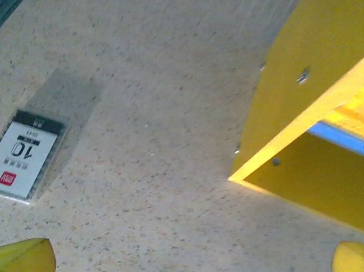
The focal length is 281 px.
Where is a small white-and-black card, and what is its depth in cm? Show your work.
Pixel: (19, 161)
Opposite edges: (2, 195), (38, 115)
Span in pixels = sqrt((38 - 2)**2 + (195 - 115)**2) = 88 px
Real span ~ 8.4 cm
Distance from the camera = focal length * real span / span in pixels = 281 * 8.4 / 88 = 26.8 cm
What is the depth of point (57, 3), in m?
0.35
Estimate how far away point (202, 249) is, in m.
0.27
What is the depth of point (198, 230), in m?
0.28
